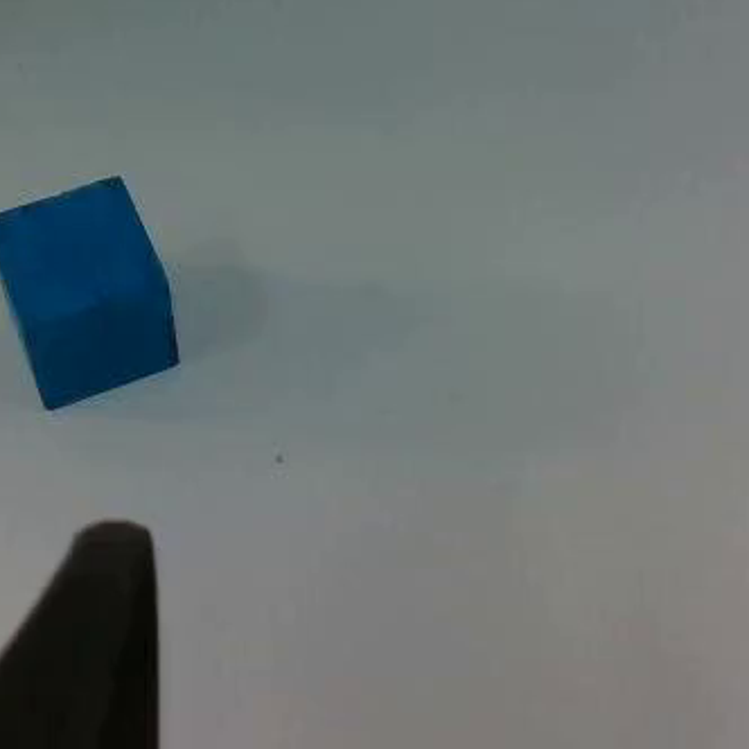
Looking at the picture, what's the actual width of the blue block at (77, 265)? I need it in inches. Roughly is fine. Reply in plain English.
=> Side to side, the width of the blue block at (77, 265) is about 2 inches.
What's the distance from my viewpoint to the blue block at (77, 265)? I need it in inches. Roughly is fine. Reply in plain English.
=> Measured from the camera, the blue block at (77, 265) is 17 inches away.
